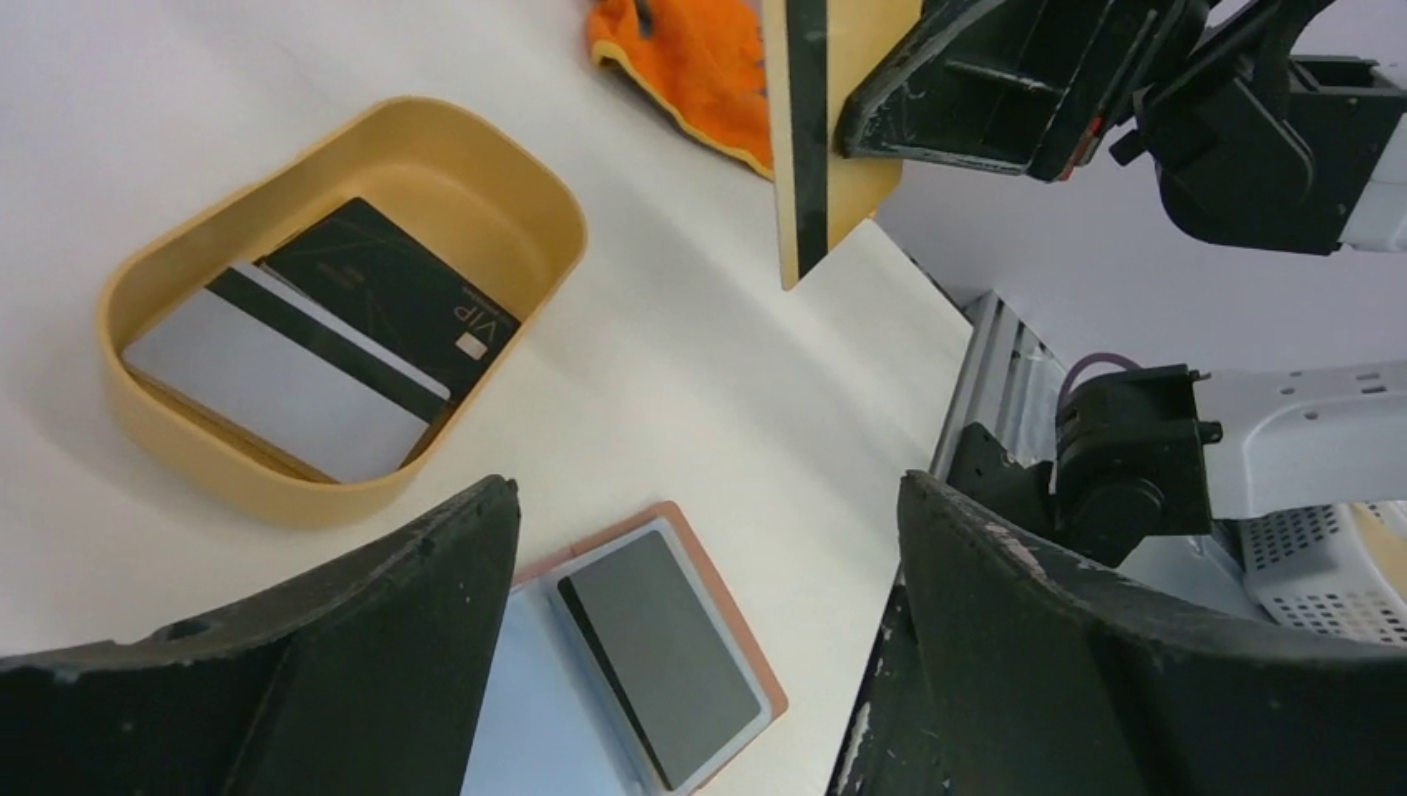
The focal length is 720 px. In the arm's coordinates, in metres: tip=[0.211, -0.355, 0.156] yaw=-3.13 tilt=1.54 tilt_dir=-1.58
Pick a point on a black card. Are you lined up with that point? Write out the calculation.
Black card: pixel (359, 266)
Spot straight below the gripper: (475, 671)
Offset right in the image ≈ -0.081 m
Offset up in the image ≈ 0.136 m
Image right, in the arm's axes = (cos(yaw), sin(yaw)) = (cos(-3.13), sin(-3.13)) = (-1.000, -0.012)
Image up, in the arm's axes = (-sin(yaw), cos(yaw)) = (0.012, -1.000)
Move = offset right × image right + offset up × image up = -0.081 × (-1.000, -0.012) + 0.136 × (0.012, -1.000) = (0.083, -0.135) m
Target = tip + move = (0.211, -0.355) + (0.083, -0.135) = (0.294, -0.490) m
Distance to move = √(0.083² + (-0.135)²) = 0.158 m
Lined up (within 0.02 m)? 0.158 ≥ 0.02, so no
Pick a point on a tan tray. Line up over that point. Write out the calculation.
Tan tray: pixel (417, 156)
Spot straight below the gripper: (475, 671)
Offset right in the image ≈ -0.078 m
Offset up in the image ≈ 0.210 m
Image right, in the arm's axes = (cos(yaw), sin(yaw)) = (cos(-3.13), sin(-3.13)) = (-1.000, -0.012)
Image up, in the arm's axes = (-sin(yaw), cos(yaw)) = (0.012, -1.000)
Move = offset right × image right + offset up × image up = -0.078 × (-1.000, -0.012) + 0.210 × (0.012, -1.000) = (0.081, -0.209) m
Target = tip + move = (0.211, -0.355) + (0.081, -0.209) = (0.292, -0.564) m
Distance to move = √(0.081² + (-0.209)²) = 0.224 m
Lined up to begin with (within 0.02 m)? 0.224 ≥ 0.02, so no
